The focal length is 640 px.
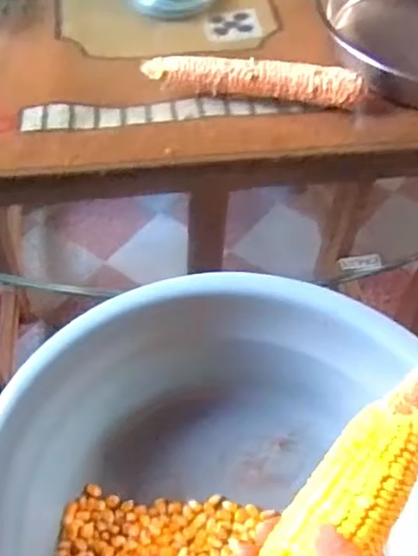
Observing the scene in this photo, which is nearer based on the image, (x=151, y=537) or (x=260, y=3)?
(x=151, y=537)

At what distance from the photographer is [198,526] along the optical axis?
0.488m

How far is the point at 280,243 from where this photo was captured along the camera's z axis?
1.338 meters

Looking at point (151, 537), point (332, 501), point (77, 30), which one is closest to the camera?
point (332, 501)

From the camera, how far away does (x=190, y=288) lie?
46.8 centimetres

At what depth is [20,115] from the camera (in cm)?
63.5

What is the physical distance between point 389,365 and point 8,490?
27.9 cm

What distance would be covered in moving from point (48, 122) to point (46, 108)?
2.0cm

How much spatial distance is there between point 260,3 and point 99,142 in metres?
0.328

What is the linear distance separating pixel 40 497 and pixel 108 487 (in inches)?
2.70

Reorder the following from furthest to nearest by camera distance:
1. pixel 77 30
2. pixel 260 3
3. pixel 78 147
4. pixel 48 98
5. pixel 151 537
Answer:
pixel 260 3, pixel 77 30, pixel 48 98, pixel 78 147, pixel 151 537

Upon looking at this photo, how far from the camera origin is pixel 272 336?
483mm

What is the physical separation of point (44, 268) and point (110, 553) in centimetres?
90.4

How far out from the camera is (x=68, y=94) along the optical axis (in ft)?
2.170

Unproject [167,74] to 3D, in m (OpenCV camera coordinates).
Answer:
(-0.043, -0.199, 0.640)

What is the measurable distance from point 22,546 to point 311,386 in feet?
0.822

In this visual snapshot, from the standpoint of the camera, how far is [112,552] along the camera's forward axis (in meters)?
0.467

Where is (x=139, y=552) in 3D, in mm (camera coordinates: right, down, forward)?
(-54, 209, 468)

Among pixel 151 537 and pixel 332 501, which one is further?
pixel 151 537

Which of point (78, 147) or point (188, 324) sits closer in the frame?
point (188, 324)

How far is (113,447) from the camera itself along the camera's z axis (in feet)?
1.673

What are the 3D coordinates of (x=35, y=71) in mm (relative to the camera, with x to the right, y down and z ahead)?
(-187, -221, 684)

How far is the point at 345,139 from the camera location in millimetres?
627
